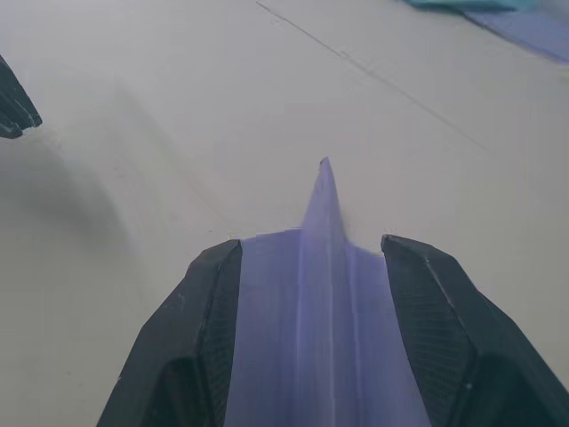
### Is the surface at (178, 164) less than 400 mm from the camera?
yes

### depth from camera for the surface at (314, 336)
117 mm

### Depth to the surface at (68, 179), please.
186 mm

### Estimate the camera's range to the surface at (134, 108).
239 mm

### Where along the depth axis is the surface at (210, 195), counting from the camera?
191 mm

